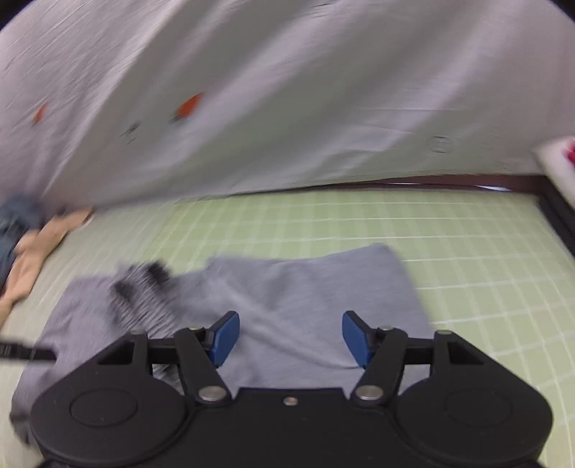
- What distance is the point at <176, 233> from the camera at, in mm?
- roughly 426 millimeters
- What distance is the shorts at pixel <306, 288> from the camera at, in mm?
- roughly 287 millimeters
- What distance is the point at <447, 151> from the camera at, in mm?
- roughly 376 millimeters
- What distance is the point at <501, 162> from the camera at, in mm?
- roughly 376 millimeters
